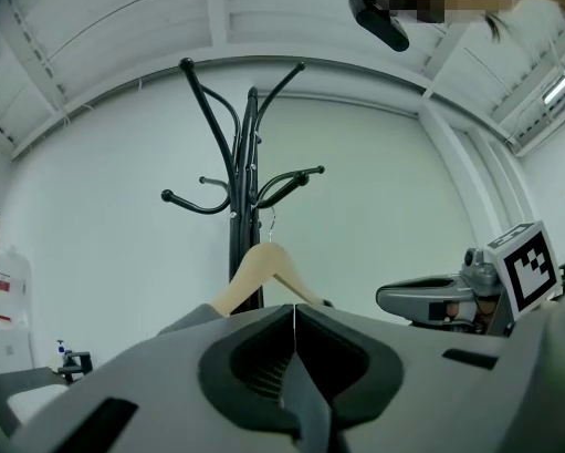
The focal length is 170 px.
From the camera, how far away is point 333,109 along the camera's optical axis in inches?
40.37

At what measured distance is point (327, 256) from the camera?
703 mm

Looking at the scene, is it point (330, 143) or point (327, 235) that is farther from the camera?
point (330, 143)

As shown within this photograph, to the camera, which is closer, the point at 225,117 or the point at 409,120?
the point at 225,117

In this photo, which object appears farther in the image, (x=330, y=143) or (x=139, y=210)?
(x=330, y=143)

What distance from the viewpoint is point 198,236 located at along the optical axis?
1.801 ft

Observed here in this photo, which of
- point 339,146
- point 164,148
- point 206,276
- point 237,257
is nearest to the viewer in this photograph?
point 237,257

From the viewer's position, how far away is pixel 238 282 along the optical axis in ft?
0.595

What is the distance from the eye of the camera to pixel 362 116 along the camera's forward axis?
40.10 inches

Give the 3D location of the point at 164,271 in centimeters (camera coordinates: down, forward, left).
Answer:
(15.7, 50.8, 41.2)

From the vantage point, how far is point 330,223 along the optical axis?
0.751m

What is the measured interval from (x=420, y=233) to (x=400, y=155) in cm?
55.2

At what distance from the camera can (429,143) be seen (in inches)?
39.27

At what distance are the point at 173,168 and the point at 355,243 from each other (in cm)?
88.7

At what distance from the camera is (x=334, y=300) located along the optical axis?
2.112 feet

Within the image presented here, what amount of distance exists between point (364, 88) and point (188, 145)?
4.274 ft

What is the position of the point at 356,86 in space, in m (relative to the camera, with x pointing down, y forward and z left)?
(-1.070, 0.967, -0.549)

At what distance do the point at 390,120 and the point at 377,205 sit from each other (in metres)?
0.871

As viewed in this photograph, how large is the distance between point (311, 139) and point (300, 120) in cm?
18.5

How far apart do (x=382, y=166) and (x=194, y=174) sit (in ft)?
3.313

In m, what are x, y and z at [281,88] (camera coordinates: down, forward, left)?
(-0.322, 0.320, 0.007)

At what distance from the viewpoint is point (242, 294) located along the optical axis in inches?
6.98

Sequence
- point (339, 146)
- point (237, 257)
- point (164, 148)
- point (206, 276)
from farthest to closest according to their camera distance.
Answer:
point (339, 146)
point (164, 148)
point (206, 276)
point (237, 257)
